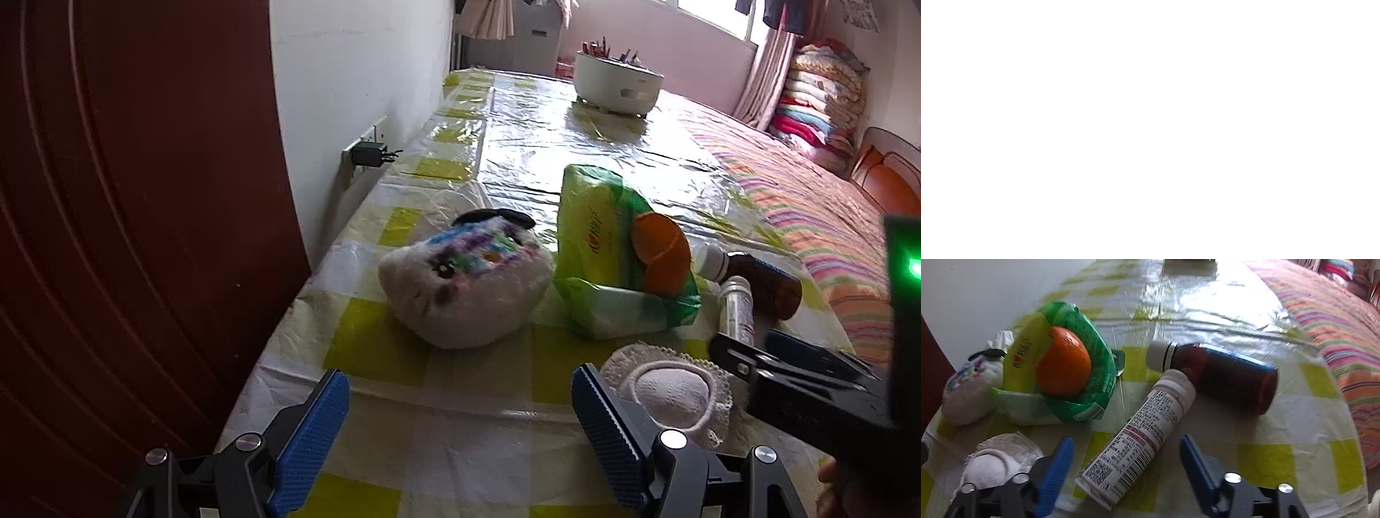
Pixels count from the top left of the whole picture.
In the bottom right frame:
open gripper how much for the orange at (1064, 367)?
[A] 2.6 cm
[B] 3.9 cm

[B] 3.9 cm

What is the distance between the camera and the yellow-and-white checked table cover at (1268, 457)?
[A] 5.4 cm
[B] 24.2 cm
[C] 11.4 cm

[C] 11.4 cm

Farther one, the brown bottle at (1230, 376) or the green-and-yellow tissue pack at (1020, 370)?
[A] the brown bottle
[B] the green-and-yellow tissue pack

[B] the green-and-yellow tissue pack

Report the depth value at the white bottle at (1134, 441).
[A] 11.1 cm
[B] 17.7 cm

[A] 11.1 cm

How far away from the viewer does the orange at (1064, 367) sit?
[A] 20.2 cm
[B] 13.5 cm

[B] 13.5 cm

